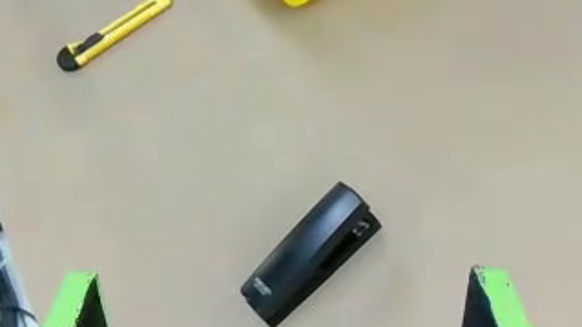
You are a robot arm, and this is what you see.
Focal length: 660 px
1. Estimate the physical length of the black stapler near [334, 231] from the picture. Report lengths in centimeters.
11.3cm
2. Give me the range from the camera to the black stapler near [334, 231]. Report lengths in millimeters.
471mm
